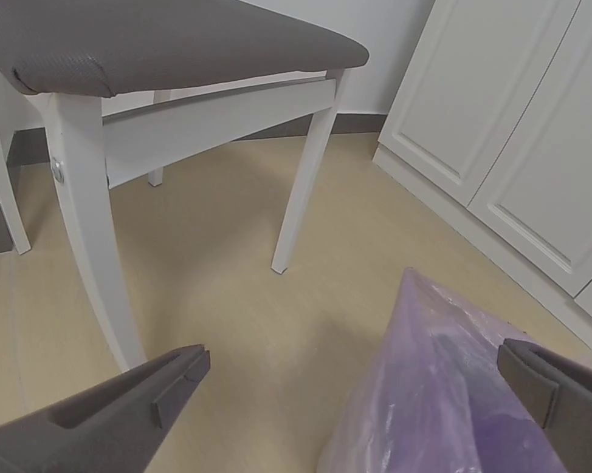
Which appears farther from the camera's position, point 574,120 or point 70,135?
point 574,120

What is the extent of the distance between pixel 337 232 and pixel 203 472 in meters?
0.56

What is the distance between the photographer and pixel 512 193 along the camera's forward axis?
717 millimetres

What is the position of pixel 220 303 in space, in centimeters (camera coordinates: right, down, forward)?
(-13.2, 11.8, 55.3)

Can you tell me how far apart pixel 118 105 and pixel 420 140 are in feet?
2.83

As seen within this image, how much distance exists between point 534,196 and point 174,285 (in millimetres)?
855

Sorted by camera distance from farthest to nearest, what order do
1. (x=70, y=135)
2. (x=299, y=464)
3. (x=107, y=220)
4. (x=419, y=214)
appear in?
1. (x=419, y=214)
2. (x=299, y=464)
3. (x=107, y=220)
4. (x=70, y=135)

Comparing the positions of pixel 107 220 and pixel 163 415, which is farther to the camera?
pixel 107 220

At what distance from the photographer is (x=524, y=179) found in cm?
67.7

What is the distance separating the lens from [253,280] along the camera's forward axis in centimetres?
60.5

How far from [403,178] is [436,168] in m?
0.14

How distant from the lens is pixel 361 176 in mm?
1003

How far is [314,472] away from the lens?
0.38 metres

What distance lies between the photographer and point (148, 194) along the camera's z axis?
2.297ft

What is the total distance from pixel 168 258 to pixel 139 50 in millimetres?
511

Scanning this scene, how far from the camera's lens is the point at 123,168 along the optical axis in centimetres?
18.2

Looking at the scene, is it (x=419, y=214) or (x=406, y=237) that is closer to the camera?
(x=406, y=237)

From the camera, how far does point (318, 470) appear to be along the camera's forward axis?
376mm

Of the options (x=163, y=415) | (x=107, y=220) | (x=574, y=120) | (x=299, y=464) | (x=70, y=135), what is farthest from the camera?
(x=574, y=120)

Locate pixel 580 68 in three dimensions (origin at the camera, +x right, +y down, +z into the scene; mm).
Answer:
(650, -376, 477)

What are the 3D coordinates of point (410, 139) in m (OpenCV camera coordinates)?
(0.366, -0.311, 0.938)

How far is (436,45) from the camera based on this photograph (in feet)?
2.51

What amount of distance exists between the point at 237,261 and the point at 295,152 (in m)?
0.52
